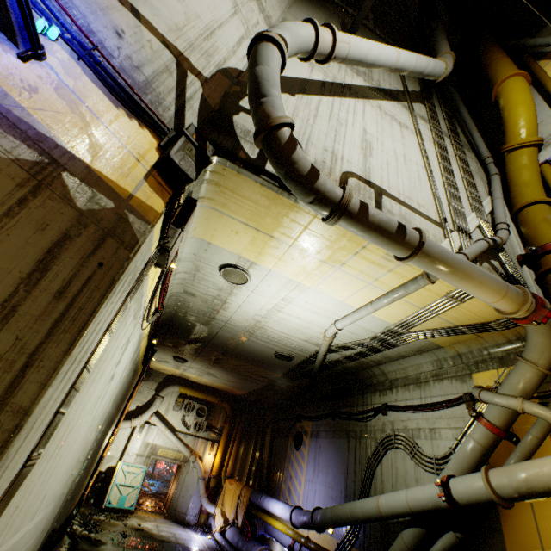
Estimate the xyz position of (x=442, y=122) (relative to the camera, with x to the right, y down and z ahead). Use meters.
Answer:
(6.06, -5.56, 10.02)

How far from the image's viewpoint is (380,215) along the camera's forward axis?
429 cm

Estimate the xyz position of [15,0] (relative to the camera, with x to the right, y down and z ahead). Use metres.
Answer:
(-2.08, -2.20, 2.20)

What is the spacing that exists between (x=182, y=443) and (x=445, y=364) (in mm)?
15811

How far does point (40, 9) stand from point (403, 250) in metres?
5.11

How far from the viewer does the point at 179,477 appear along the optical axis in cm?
1677

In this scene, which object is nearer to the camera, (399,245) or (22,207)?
(22,207)

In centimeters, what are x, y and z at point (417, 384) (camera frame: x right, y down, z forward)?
(450, 344, 870)

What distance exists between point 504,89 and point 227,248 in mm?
9805

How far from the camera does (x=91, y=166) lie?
2824 mm

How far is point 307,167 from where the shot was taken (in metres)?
3.98

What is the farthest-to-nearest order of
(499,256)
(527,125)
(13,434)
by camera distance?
1. (527,125)
2. (499,256)
3. (13,434)

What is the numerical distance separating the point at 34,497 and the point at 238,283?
5083 millimetres

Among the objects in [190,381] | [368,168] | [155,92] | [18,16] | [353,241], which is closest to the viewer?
[18,16]

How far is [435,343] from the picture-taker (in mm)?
7852

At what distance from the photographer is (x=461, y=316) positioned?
21.5ft

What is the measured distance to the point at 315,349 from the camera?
10070 millimetres

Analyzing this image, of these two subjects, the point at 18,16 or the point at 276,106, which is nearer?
the point at 18,16

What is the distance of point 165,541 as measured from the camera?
1166 centimetres

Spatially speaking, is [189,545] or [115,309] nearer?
[115,309]

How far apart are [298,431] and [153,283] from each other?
39.2ft

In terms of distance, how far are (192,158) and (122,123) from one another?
829mm

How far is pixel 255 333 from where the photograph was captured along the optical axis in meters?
10.0
